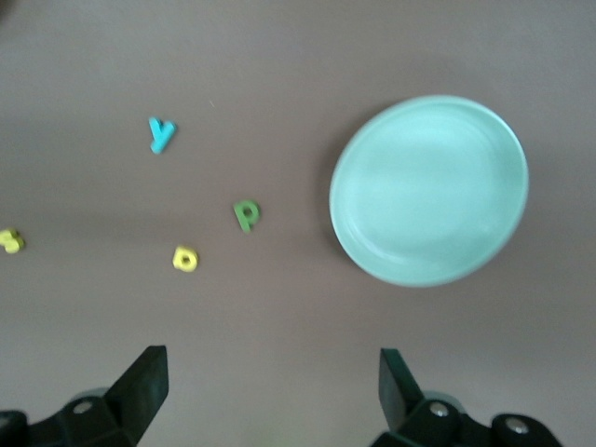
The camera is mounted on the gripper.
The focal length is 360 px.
the green plate near (x=428, y=191) offset from the fingertips along pointing direction ... 22.7 cm
sideways and up-down gripper shift to the green plate near (x=428, y=191) ... right 15.0 cm and up 7.0 cm
